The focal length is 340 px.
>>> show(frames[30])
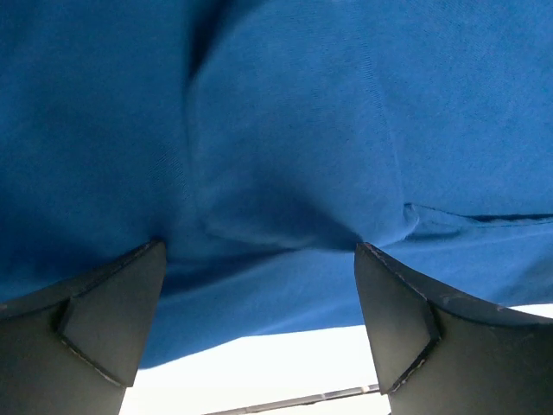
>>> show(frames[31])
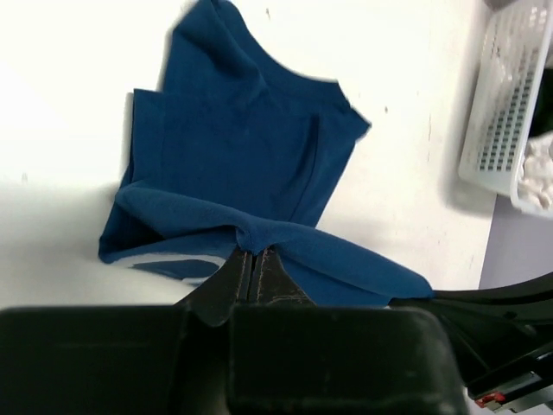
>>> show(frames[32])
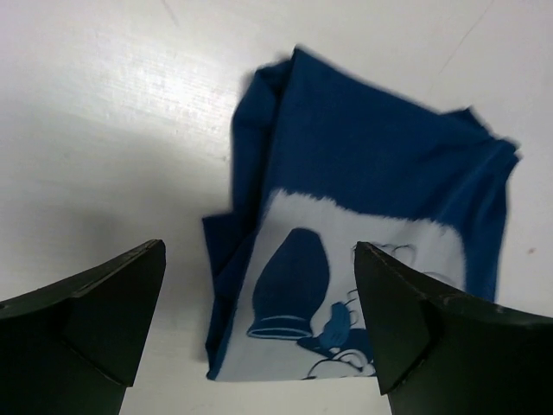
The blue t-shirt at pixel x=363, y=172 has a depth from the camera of 232 mm.
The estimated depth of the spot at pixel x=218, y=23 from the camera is 208 mm.
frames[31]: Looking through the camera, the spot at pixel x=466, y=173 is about 556 mm away.
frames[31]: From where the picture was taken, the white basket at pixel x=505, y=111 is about 501 mm away.
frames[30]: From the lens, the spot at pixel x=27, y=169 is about 110 mm away.
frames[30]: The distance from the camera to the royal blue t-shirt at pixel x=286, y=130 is 128 mm.
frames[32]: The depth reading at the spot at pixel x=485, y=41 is 273 mm.
